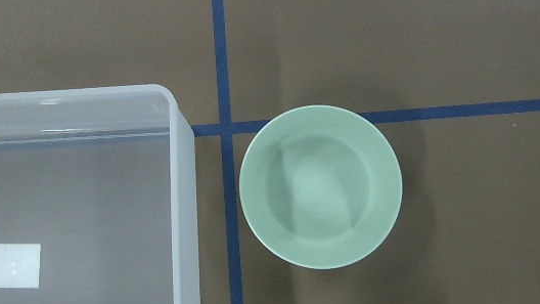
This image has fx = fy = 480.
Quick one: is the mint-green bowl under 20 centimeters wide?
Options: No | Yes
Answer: Yes
